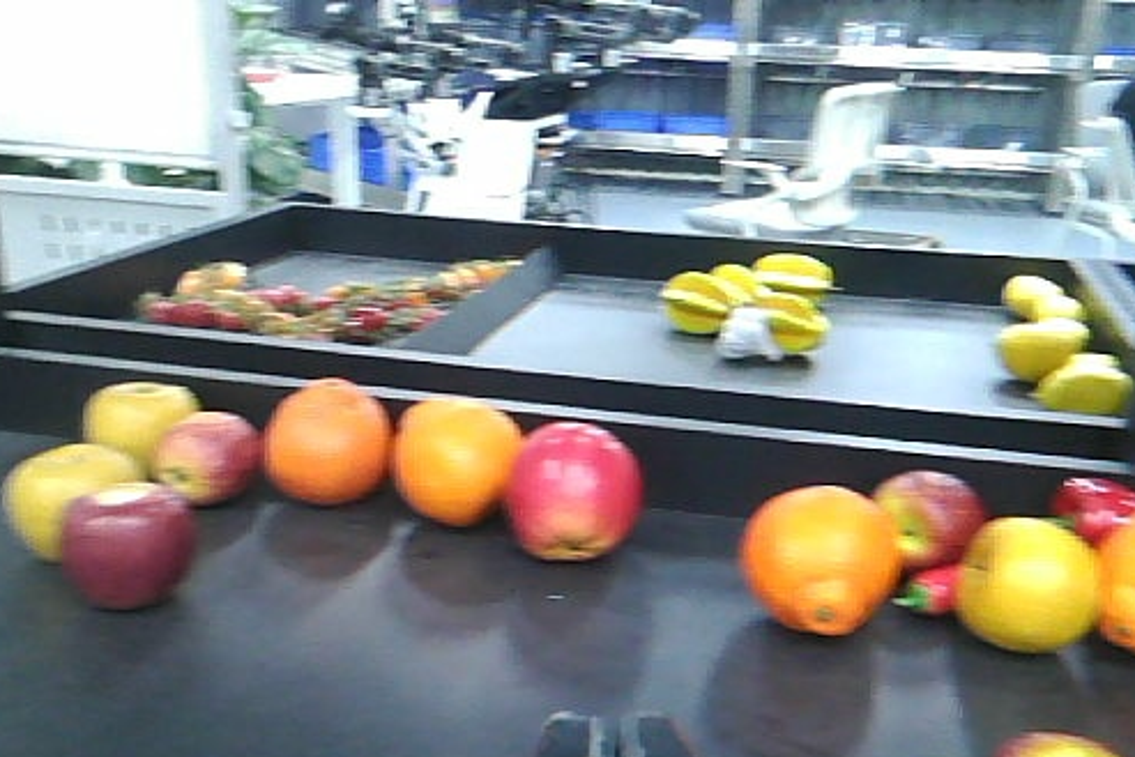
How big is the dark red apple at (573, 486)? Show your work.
Physical span: about 9.6 cm
Edges: (573, 422), (573, 560)
Span in pixels = 560 - 422 = 138 px
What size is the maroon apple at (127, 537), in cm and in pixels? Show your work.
Physical span: about 7.8 cm
Edges: (127, 484), (127, 608)
Span in pixels = 608 - 484 = 124 px
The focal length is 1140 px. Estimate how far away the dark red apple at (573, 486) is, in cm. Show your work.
Distance = focal length * physical span / span in pixels = 1140 * 9.6 / 138 = 79.3 cm
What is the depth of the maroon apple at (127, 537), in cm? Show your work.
Distance = focal length * physical span / span in pixels = 1140 * 7.8 / 124 = 71.7 cm
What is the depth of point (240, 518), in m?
0.860
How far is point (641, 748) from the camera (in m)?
0.111
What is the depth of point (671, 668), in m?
0.682
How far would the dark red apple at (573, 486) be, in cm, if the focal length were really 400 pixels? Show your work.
Distance = focal length * physical span / span in pixels = 400 * 9.6 / 138 = 27.8 cm
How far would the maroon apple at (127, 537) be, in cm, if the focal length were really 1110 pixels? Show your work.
Distance = focal length * physical span / span in pixels = 1110 * 7.8 / 124 = 69.8 cm
